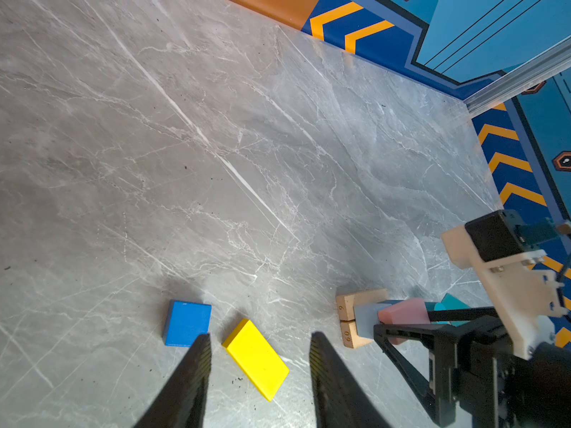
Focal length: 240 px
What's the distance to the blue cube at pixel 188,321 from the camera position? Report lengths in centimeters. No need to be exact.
about 19 centimeters
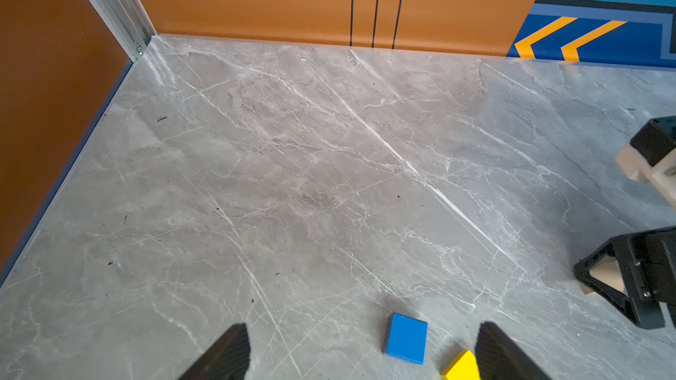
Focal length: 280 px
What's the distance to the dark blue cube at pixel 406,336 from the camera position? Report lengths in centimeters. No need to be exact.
about 23 centimeters
